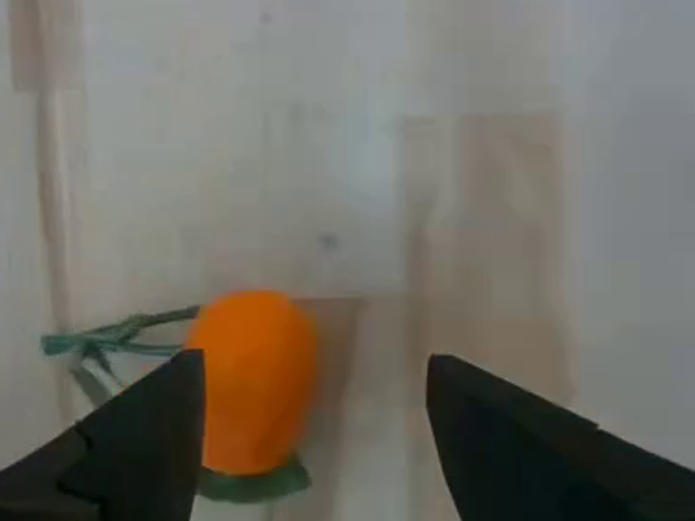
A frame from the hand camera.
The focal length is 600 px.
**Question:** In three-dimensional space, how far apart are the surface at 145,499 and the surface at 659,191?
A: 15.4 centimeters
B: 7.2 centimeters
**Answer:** A

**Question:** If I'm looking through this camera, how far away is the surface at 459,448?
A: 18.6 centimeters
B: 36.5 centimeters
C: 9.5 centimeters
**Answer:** C

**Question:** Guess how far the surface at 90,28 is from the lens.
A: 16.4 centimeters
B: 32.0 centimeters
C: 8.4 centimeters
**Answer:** A

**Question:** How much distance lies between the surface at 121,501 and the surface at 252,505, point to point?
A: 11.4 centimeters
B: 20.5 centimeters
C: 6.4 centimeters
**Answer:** A

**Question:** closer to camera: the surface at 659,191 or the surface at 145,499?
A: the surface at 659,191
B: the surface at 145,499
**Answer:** B

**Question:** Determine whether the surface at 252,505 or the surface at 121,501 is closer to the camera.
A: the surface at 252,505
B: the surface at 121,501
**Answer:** B

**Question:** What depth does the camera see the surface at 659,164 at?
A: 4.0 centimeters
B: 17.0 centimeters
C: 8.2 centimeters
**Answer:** B

